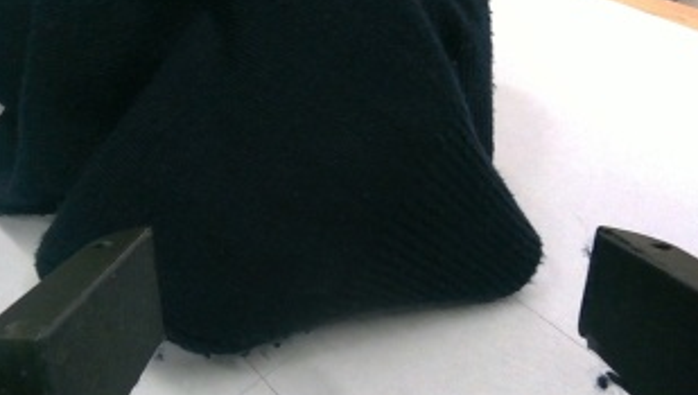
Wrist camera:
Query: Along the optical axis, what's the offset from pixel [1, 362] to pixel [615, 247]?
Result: 2.3 cm
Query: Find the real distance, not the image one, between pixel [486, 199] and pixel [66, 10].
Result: 16.1 cm
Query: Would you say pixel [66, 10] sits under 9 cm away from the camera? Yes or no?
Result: no
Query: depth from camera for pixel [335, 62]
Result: 14.8 cm
